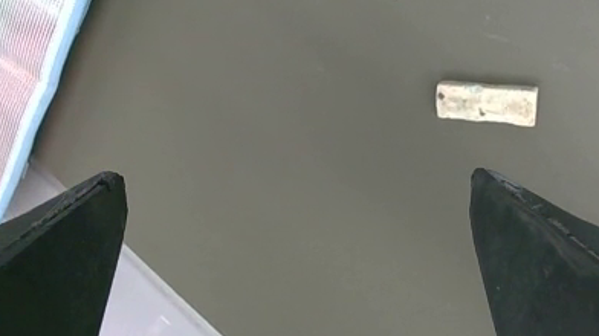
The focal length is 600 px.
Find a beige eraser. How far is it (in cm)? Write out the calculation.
Position in the image: (460, 100)
Edges: (435, 100), (535, 106)
Size in the image = sqrt((535 - 435)^2 + (106 - 100)^2) = 100 px
True size ≈ 5.3 cm
Depth = focal length * true size / size in the image = 600 * 5.3 / 100 = 31.8 cm
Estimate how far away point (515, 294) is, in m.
0.12
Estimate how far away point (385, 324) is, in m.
0.42
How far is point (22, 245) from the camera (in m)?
0.10
